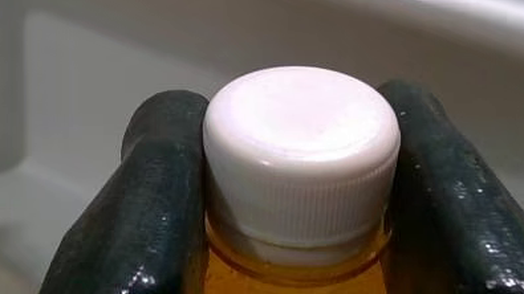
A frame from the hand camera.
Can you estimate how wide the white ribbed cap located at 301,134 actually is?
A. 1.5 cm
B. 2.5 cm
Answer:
B.
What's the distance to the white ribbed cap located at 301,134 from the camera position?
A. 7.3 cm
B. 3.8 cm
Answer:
A.
